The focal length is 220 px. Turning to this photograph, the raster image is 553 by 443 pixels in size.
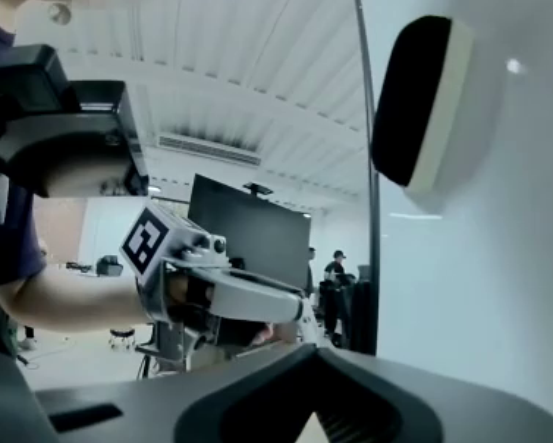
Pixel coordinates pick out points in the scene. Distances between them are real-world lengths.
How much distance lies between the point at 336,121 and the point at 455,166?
2.682m

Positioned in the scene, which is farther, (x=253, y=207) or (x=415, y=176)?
(x=253, y=207)

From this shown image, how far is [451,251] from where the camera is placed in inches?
4.70

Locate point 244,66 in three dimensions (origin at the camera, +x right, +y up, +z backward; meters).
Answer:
(-0.338, 1.439, -1.868)

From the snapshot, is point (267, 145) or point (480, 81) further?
point (267, 145)

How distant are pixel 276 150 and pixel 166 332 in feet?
10.862

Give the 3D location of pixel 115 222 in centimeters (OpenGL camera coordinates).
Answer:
(-317.6, 1.8, -398.2)

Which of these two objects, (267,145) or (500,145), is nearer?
(500,145)

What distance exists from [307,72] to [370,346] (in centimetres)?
225.2

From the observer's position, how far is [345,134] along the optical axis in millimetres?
2529

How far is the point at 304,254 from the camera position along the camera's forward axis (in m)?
2.114

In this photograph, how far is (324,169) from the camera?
366.9cm

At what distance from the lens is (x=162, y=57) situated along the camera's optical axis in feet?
5.769

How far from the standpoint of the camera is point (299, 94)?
2.137 metres

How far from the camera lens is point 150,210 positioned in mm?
210

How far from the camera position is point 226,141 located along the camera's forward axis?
10.418ft

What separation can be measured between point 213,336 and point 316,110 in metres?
2.584

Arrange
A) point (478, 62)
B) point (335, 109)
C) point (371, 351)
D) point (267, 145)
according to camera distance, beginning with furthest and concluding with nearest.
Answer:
point (267, 145) > point (335, 109) > point (371, 351) > point (478, 62)

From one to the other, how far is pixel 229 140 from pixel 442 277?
333.1cm

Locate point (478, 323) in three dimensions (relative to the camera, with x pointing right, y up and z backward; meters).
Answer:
(0.114, -0.058, -0.086)

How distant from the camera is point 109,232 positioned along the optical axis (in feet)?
12.881

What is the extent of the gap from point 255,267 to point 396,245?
155.3 centimetres

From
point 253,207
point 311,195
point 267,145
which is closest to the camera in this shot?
point 253,207
